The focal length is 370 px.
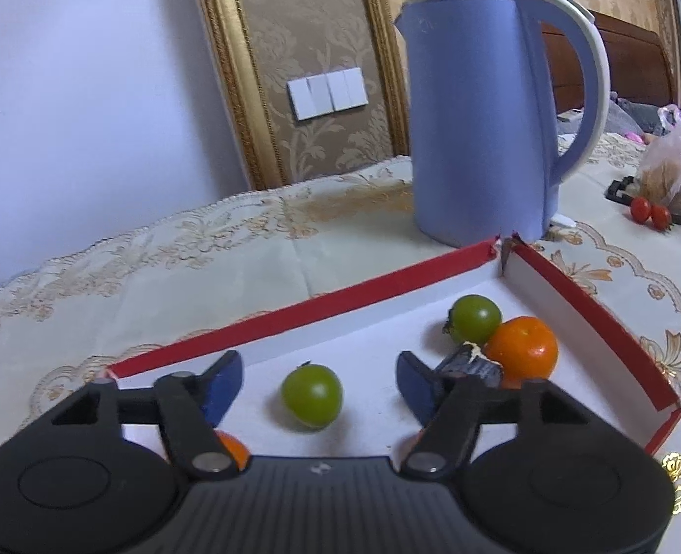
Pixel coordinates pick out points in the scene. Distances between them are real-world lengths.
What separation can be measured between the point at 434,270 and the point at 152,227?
0.443 meters

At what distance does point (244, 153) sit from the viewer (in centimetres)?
71.5

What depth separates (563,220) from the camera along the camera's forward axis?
29.8cm

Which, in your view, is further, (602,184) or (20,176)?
(20,176)

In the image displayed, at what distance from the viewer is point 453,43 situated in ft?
0.760

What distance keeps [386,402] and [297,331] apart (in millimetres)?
79

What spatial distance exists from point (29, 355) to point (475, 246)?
1.525 feet

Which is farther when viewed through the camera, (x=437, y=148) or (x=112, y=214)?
(x=112, y=214)

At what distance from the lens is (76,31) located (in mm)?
502

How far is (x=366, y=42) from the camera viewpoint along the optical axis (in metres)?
0.706

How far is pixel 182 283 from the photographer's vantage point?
14.15 inches

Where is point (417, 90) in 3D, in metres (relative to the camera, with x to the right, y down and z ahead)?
(0.069, -0.160, 0.283)

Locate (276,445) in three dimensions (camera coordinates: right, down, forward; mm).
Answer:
(-35, 96, 190)

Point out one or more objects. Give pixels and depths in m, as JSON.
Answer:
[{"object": "red tray", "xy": [370, 288], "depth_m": 0.249}]

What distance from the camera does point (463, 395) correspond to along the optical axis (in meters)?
0.087

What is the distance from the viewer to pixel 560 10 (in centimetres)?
18.2

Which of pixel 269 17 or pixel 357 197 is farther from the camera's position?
pixel 269 17

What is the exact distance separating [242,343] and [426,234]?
0.210 metres
